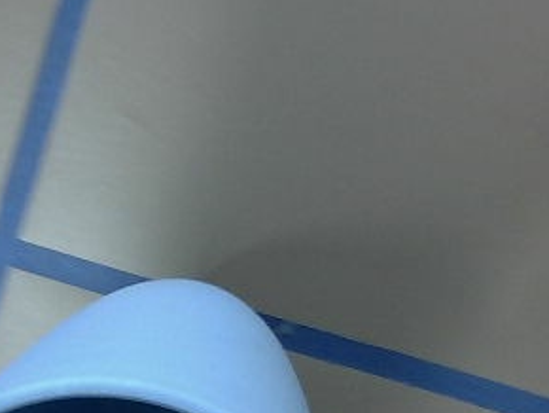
<question>hey which is further back, point 474,408 or point 197,395</question>
<answer>Point 474,408 is further away.</answer>
<question>Estimate the distance between the camera and point 286,279.</question>
<answer>Maybe 28.9 centimeters.</answer>
<question>Depth estimate for point 370,305, please.</question>
<answer>Approximately 29.0 centimeters.</answer>
